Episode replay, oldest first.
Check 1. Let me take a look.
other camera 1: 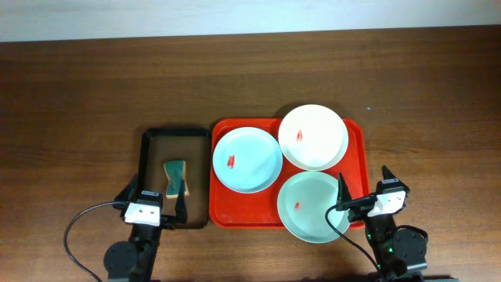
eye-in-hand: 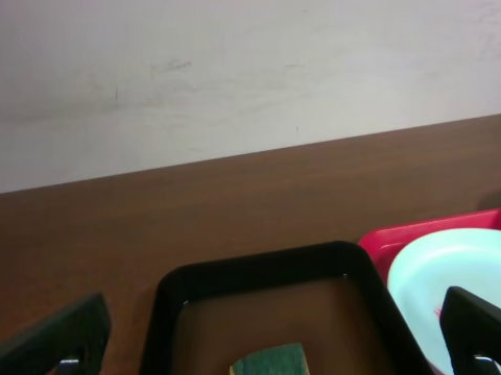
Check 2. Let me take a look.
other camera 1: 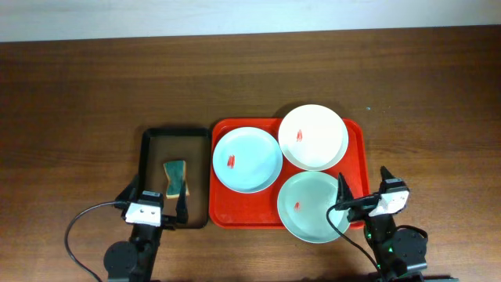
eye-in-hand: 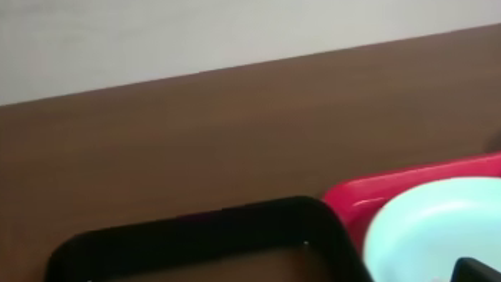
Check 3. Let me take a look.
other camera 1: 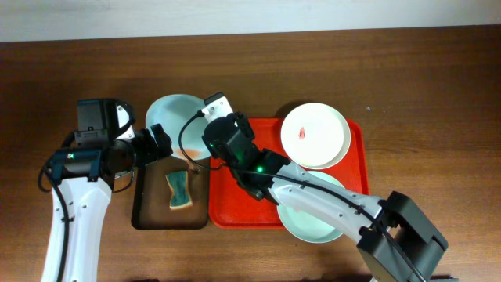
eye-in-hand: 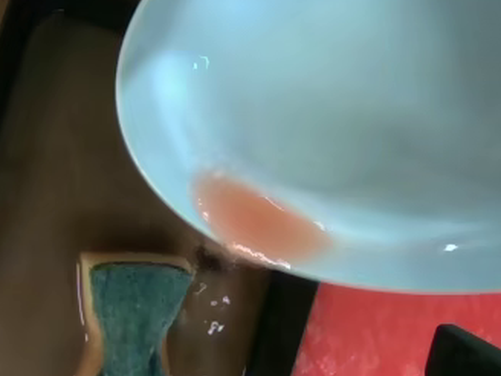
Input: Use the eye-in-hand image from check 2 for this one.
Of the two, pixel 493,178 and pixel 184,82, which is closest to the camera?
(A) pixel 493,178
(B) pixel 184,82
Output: A
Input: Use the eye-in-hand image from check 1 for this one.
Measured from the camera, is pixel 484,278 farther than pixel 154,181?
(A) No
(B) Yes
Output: A
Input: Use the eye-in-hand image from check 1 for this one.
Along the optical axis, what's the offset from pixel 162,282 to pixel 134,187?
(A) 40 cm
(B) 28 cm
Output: B
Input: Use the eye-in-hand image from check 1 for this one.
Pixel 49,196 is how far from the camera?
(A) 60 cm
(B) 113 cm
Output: A
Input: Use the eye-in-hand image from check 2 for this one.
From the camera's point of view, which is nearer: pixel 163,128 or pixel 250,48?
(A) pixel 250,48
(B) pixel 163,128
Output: B
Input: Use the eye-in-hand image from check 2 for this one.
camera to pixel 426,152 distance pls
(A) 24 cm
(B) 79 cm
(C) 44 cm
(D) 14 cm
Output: C
